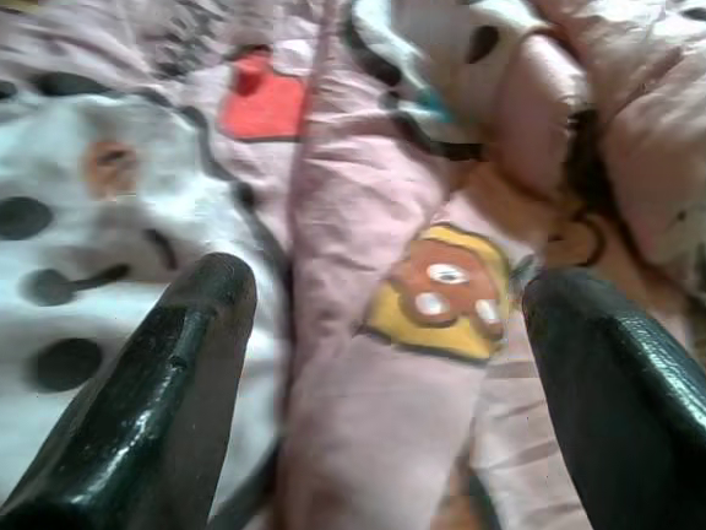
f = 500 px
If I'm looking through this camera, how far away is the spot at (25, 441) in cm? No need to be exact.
15
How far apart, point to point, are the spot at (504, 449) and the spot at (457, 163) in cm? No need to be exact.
14
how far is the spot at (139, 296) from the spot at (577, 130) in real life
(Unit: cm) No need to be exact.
20
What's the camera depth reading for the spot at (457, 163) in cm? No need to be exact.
25
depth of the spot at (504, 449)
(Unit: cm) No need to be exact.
18
